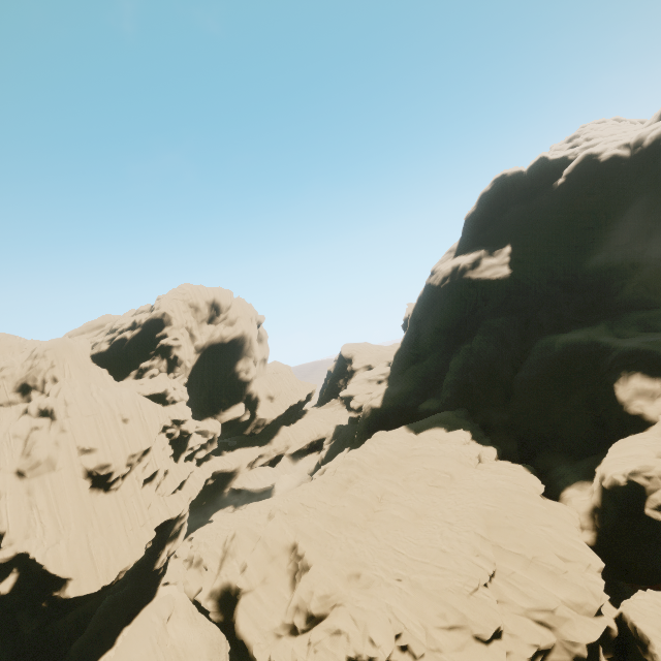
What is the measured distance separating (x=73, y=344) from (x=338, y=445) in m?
50.7

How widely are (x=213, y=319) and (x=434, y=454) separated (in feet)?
189

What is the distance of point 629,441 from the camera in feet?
76.2

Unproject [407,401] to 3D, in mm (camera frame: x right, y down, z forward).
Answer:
(10811, 9941, 46438)

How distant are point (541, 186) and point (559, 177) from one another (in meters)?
2.35

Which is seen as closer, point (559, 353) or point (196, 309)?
point (559, 353)

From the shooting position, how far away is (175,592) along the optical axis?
167 ft

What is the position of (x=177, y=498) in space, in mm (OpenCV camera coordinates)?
(-23363, 25565, 50344)

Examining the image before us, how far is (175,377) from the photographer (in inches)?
2461

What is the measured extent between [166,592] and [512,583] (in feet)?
178

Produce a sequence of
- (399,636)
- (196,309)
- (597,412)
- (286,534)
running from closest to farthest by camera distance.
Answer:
1. (399,636)
2. (286,534)
3. (597,412)
4. (196,309)

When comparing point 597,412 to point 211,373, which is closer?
point 597,412

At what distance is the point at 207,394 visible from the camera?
243 feet

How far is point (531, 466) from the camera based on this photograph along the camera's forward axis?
1251 inches

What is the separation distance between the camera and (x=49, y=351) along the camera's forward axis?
51.8 meters

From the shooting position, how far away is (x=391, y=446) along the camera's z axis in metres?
34.6

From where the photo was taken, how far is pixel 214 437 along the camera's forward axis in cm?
7125

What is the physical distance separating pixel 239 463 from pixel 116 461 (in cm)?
3152

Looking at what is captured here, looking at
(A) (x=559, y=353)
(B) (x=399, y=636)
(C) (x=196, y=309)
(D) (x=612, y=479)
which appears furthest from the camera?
(C) (x=196, y=309)

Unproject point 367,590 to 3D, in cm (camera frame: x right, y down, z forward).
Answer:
(229, 1620, 2061)

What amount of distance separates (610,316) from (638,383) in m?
12.2

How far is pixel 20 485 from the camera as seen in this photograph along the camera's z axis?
3709 cm
